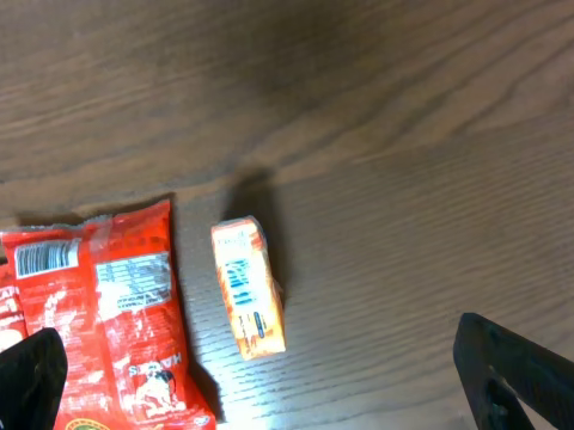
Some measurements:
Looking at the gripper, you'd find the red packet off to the left in this shot.
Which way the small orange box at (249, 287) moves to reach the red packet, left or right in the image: left.
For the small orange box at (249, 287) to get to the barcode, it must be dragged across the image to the left.
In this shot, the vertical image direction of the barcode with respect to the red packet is up.
